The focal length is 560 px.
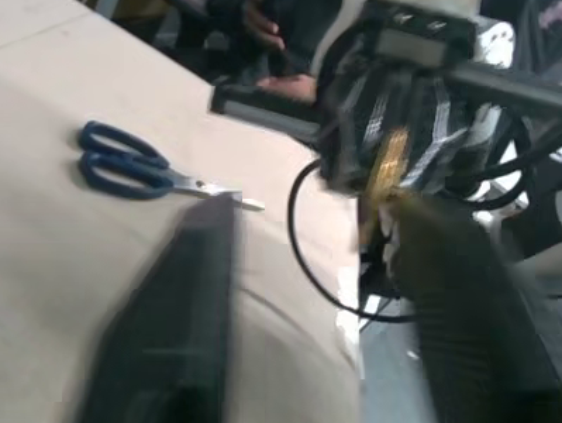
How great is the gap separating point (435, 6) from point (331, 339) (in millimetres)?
287

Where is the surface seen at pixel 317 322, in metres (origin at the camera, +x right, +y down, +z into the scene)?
(0.027, 0.082, 0.422)

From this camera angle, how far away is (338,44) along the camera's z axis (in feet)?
0.554

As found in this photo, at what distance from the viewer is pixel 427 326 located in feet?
0.259

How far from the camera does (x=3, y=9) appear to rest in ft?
1.700

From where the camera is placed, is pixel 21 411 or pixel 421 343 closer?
pixel 421 343

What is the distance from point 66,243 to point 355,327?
9.01 inches

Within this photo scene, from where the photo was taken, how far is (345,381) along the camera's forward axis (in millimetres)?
390

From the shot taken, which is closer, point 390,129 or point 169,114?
point 390,129

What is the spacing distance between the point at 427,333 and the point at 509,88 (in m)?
0.101

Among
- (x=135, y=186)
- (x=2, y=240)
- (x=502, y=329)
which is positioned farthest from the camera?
(x=135, y=186)

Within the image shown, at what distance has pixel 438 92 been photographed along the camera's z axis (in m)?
0.156

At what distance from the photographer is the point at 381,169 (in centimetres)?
11.3

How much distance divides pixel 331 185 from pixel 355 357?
0.320 m

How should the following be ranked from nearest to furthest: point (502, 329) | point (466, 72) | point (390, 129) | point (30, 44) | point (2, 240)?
point (502, 329)
point (390, 129)
point (466, 72)
point (2, 240)
point (30, 44)

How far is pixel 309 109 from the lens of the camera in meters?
0.170

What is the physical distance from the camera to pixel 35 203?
0.344 metres

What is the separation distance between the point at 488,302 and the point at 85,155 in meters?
0.372

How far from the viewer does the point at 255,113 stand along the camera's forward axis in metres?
0.181

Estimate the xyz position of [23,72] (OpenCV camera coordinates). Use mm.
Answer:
(-215, -116, 450)

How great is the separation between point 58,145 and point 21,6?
234 mm

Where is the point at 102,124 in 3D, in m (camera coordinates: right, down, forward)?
(-0.144, -0.070, 0.440)

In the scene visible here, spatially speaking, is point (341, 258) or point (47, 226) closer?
point (47, 226)
